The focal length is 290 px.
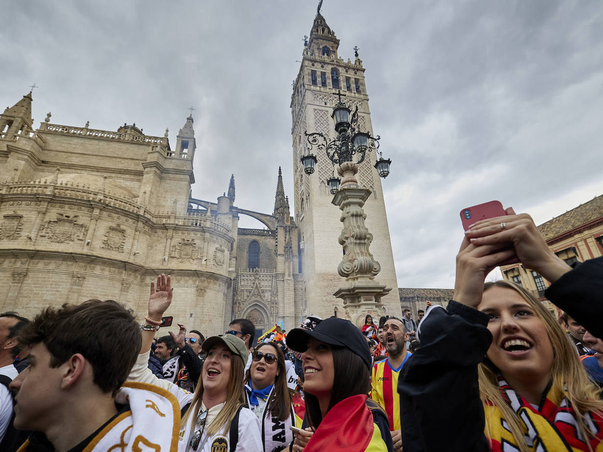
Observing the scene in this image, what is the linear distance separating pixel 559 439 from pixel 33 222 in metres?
23.8

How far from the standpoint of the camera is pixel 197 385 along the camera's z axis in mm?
2704

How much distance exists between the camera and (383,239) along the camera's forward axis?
73.6 ft

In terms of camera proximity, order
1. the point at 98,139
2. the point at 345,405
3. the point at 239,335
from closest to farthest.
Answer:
the point at 345,405, the point at 239,335, the point at 98,139

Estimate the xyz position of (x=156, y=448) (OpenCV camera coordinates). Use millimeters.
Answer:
(-642, 986, 1281)

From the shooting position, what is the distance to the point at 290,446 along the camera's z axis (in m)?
2.43

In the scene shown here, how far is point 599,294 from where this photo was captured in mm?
838

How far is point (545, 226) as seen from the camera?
21.4m

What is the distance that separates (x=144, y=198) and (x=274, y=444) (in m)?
24.0

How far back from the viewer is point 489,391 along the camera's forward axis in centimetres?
133

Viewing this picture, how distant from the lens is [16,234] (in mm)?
17234

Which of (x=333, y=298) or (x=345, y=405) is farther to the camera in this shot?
(x=333, y=298)

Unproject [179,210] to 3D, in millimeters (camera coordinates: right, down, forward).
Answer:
(-10032, -1270, 23731)

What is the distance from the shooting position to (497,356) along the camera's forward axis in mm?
1367

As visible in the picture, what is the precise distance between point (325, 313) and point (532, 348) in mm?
19017

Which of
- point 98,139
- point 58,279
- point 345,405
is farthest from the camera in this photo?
point 98,139

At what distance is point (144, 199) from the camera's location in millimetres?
22816

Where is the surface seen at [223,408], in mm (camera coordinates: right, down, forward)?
(-664, 1560, 2466)

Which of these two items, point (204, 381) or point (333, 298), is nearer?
point (204, 381)

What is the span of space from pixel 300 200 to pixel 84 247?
16.3m

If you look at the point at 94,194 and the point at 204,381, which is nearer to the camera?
the point at 204,381

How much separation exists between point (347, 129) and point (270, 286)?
19.9 m

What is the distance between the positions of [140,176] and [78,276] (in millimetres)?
11122
